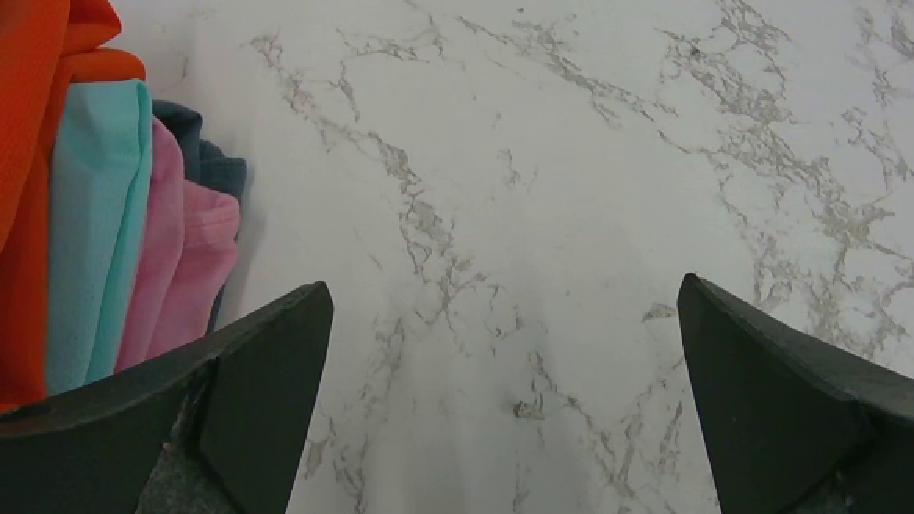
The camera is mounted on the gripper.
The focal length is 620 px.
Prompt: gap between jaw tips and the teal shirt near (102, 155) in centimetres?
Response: 12.6 cm

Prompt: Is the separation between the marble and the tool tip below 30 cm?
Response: yes

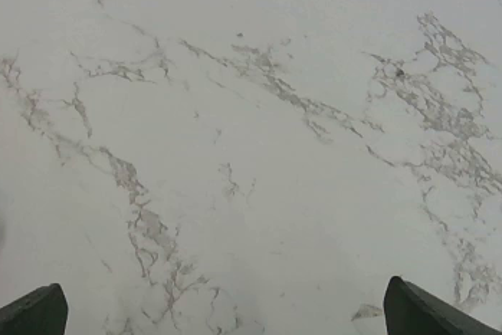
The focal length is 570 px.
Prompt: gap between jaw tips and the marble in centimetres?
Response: 16.0 cm

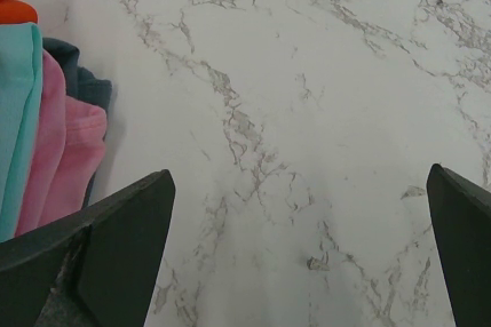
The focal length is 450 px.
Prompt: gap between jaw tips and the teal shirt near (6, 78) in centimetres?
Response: 12.6 cm

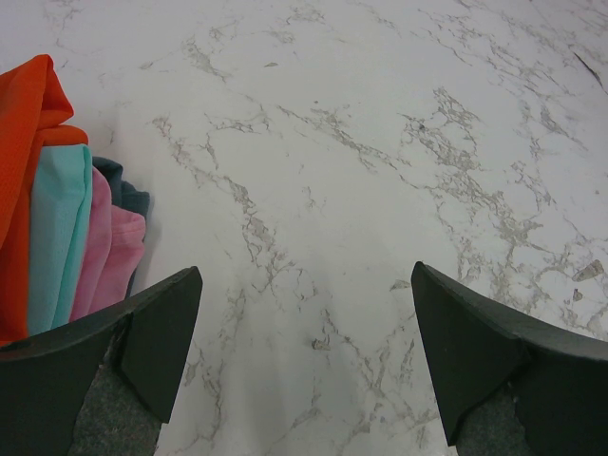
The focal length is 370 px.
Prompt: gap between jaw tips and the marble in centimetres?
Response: 16.0 cm

